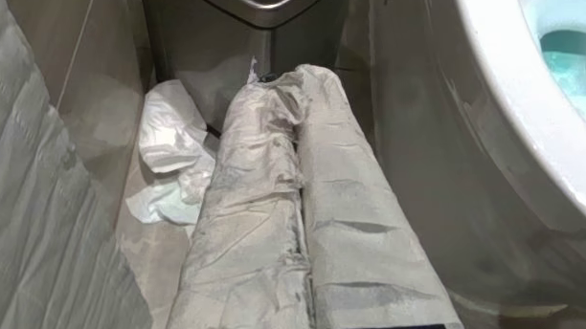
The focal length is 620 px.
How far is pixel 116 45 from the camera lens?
715 millimetres

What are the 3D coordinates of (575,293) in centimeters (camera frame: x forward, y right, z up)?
(47.3, 19.9, -9.0)

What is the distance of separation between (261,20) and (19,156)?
38.6 cm

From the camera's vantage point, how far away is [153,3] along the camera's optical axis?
0.706 metres

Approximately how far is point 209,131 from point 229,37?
0.740ft

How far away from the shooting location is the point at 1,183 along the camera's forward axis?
0.775 feet

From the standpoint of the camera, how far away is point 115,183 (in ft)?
2.546

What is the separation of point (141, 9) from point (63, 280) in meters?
0.558

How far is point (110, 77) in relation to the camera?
708 millimetres

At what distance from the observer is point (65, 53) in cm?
54.4

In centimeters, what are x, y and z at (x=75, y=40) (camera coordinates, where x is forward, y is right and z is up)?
(57.1, -20.8, 11.9)

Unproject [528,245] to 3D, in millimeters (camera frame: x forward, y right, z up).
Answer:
(466, 165, -56)

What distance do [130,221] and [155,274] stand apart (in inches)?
3.16

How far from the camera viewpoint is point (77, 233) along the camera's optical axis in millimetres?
342

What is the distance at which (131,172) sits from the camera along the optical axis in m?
0.827

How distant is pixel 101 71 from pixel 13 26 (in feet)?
1.492

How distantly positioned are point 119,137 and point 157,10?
170 millimetres

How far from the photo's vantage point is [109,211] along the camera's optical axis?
0.763m
